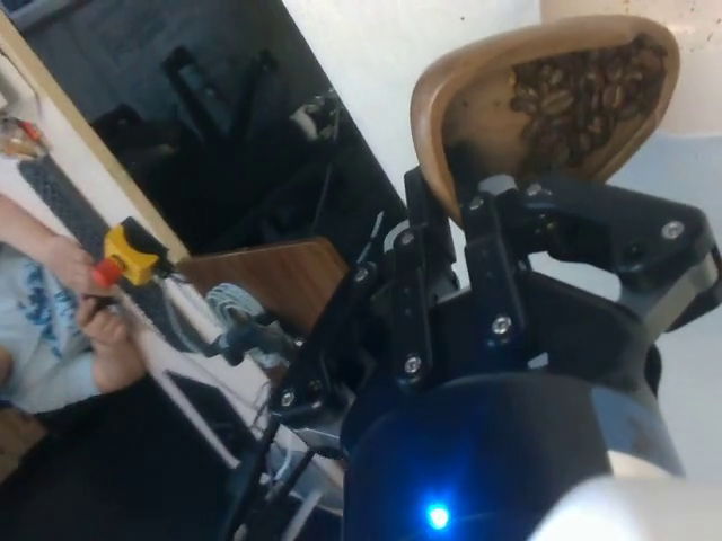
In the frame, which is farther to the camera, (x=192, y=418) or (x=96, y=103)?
(x=96, y=103)

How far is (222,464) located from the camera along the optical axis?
1.763 metres

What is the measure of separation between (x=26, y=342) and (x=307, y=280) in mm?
1013

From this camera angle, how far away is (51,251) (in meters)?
1.299

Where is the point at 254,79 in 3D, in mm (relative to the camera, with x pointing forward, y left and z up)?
(1743, 275, 514)

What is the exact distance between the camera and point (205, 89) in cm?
189.3

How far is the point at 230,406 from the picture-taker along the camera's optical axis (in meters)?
1.381

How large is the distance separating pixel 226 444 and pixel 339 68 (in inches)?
48.82

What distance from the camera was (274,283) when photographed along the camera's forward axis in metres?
0.863

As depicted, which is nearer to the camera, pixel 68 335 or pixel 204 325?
pixel 204 325

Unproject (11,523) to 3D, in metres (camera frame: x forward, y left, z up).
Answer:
(2.574, 1.309, -0.899)

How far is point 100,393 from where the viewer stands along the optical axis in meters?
1.629

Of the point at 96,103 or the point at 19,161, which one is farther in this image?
the point at 96,103

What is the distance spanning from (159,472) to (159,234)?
1.596 metres

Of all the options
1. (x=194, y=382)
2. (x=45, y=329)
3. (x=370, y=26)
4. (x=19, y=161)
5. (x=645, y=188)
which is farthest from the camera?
(x=45, y=329)

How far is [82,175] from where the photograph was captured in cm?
106.4

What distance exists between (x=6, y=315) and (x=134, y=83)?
0.896m

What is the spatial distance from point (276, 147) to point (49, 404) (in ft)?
2.648

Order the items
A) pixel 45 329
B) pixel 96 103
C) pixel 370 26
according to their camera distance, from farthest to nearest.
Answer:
pixel 96 103 → pixel 45 329 → pixel 370 26

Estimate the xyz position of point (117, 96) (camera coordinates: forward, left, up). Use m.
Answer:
(2.208, 0.783, 0.595)

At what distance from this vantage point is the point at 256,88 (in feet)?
5.785

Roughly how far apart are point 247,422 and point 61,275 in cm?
44.9

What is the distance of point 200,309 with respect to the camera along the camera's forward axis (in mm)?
1118
